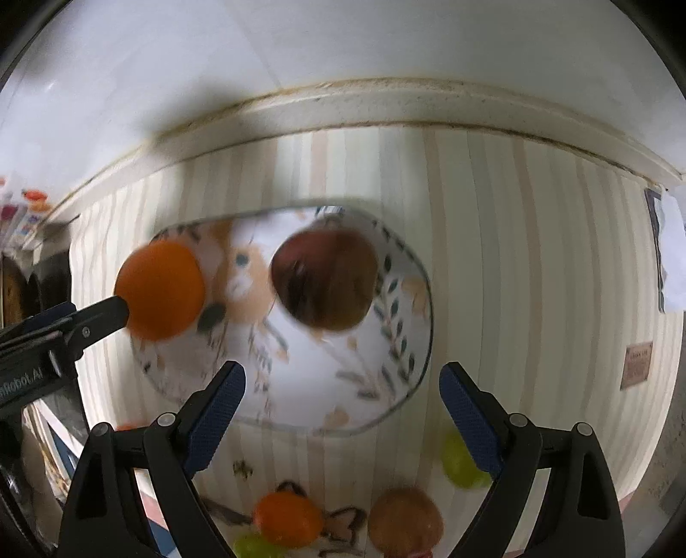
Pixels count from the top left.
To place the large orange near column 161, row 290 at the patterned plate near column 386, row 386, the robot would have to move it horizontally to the right in the image.
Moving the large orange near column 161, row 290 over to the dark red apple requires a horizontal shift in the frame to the right.
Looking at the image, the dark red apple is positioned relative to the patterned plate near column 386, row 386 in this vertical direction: up.
